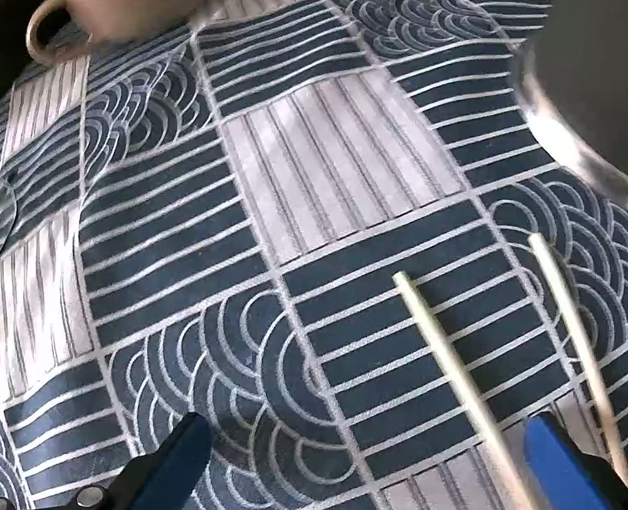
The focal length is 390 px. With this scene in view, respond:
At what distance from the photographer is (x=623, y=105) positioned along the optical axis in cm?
9.6

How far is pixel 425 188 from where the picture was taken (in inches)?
5.20

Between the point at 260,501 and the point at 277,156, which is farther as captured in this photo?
the point at 277,156

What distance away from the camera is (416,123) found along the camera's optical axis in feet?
0.470

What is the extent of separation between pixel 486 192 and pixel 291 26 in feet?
0.432

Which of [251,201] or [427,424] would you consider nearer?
[427,424]

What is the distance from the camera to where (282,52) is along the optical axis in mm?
169

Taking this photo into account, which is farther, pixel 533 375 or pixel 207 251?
pixel 207 251

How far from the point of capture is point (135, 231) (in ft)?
0.468

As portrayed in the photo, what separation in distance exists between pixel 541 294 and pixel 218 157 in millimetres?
131

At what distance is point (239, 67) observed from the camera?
0.168m

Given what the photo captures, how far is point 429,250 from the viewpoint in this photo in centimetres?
12.4

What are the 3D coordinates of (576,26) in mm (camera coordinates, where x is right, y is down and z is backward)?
(89, -89, -98)

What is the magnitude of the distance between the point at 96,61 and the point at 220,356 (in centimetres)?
21.1

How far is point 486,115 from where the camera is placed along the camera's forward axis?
0.465ft

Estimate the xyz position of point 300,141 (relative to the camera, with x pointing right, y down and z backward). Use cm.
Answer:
(-0.6, -4.4, -14.6)

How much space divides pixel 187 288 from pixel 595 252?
14.9 centimetres

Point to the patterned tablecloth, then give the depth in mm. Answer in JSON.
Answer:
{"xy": [266, 183], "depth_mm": 141}
